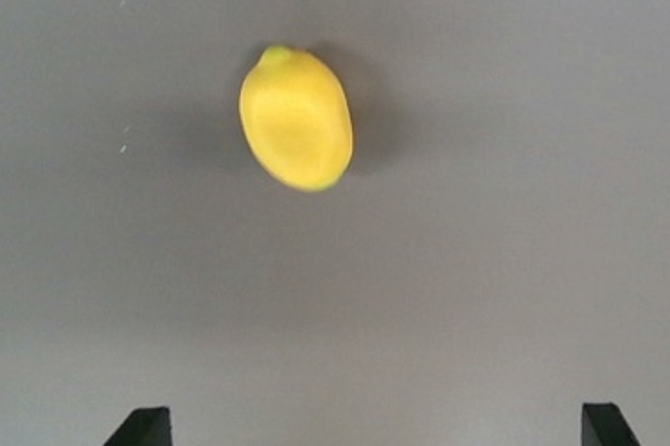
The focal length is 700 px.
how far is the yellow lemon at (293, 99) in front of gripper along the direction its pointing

24.6 centimeters.

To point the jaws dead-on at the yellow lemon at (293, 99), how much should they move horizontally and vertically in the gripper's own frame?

Left 6.1 centimeters, then up 6.9 centimeters.

